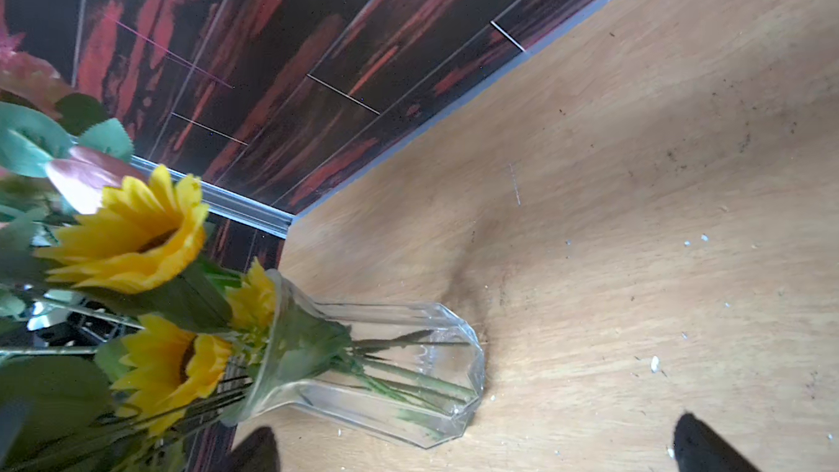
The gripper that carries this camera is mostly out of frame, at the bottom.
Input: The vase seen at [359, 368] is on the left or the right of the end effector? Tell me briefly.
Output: Left, that's it.
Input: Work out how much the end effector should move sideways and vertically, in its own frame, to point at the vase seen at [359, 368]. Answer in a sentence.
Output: It's 7.8 cm left and 13.8 cm down.
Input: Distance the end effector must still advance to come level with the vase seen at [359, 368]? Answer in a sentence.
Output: It's 15.3 cm.
